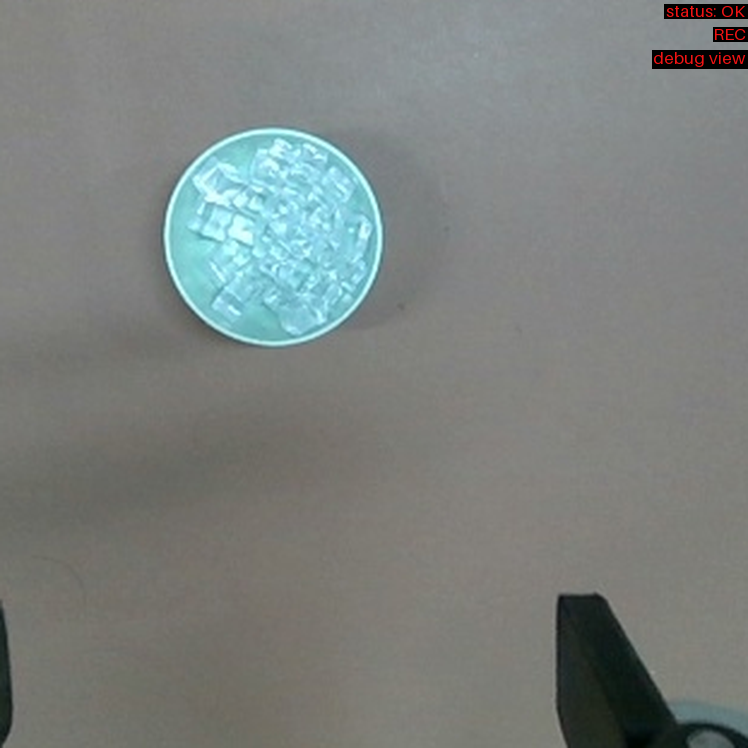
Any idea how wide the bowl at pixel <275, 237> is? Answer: 0.135 m
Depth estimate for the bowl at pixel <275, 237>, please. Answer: 0.595 m
